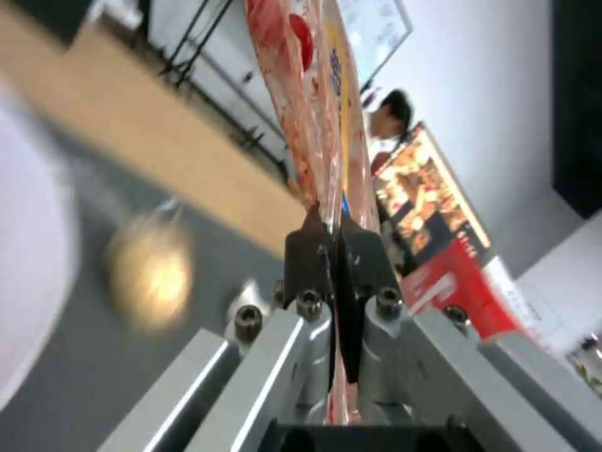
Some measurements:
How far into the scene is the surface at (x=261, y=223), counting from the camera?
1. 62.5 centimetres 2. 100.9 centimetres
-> 1. 62.5 centimetres
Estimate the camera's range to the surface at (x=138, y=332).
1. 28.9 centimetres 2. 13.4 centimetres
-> 1. 28.9 centimetres
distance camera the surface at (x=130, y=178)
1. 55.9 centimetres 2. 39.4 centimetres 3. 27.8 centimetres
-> 2. 39.4 centimetres
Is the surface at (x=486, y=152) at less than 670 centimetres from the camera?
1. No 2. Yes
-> 2. Yes
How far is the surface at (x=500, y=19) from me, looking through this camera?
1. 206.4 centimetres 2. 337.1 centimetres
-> 2. 337.1 centimetres
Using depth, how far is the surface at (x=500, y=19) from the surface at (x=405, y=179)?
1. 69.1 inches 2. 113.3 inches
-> 2. 113.3 inches
